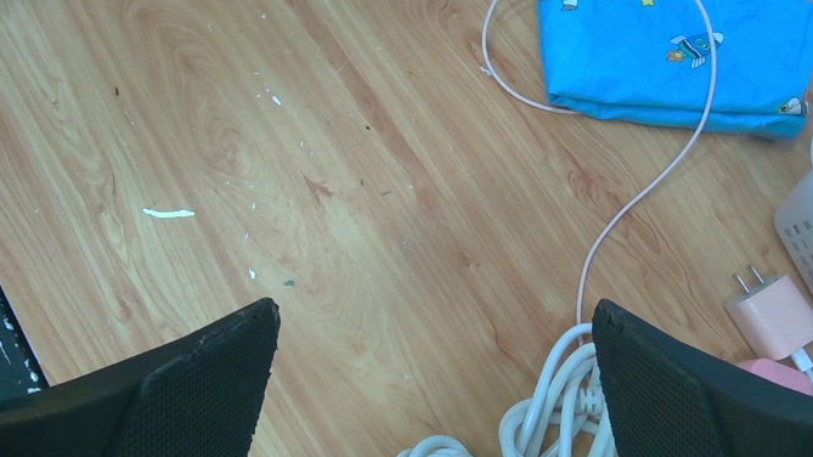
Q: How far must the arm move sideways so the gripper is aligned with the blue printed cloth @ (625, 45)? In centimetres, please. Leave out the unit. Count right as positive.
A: +12.5
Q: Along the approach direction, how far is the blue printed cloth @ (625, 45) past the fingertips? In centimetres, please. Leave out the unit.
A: 26.2
